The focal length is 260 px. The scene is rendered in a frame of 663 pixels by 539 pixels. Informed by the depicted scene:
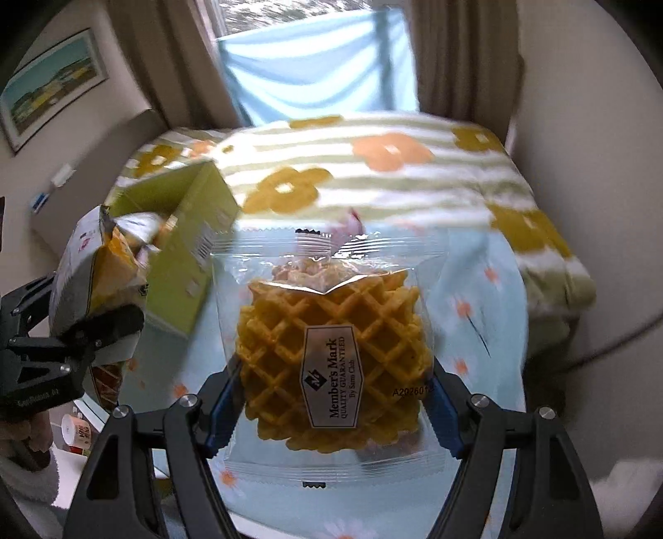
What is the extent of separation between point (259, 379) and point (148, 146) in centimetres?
166.3

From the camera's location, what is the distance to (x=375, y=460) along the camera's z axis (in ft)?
0.304

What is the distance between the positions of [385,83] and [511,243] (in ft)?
3.887

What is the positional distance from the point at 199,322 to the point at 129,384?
176 mm

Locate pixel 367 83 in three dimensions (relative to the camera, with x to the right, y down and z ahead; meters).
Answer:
(0.198, -1.111, 1.088)

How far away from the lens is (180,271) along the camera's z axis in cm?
27.9

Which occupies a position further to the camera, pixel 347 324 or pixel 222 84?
pixel 222 84

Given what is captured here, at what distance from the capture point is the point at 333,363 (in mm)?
87

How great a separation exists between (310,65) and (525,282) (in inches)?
57.15

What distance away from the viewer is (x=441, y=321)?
280 mm

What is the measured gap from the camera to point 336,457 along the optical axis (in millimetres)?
93

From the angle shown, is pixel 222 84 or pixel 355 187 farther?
pixel 222 84

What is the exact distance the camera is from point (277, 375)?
0.088 meters

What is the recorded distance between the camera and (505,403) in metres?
0.194

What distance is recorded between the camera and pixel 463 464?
48 millimetres

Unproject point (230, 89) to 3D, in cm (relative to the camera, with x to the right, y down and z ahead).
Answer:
(-63.0, -119.6, 114.8)

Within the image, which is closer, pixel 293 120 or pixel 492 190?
pixel 492 190

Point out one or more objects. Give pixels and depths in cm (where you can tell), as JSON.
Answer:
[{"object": "striped floral blanket", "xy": [373, 174], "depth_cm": 75.3}, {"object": "daisy-print tablecloth", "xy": [489, 299], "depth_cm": 28.1}, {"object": "clear-wrapped waffle", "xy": [332, 357]}]
